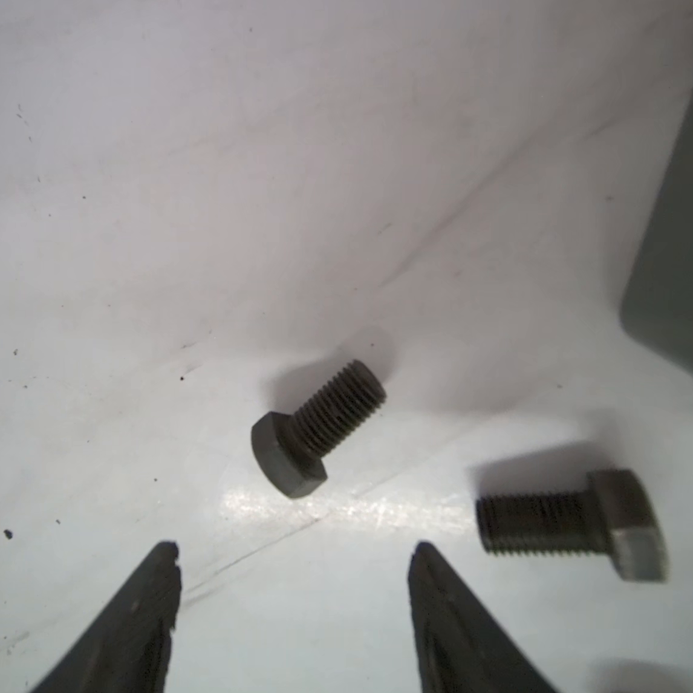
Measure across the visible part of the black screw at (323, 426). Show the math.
Physical span ≈ 4.2 cm
Opposite edges: (263, 471), (380, 384)
Span in pixels = sqrt((380 - 263)^2 + (471 - 384)^2) = 146 px
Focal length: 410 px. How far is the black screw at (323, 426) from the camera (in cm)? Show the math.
Distance = focal length * physical span / span in pixels = 410 * 4.2 / 146 = 11.8 cm
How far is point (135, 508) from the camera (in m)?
0.167
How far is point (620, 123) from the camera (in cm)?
9.9
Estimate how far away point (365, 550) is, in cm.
14.2
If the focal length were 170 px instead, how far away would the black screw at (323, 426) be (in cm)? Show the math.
Distance = focal length * physical span / span in pixels = 170 * 4.2 / 146 = 4.9 cm
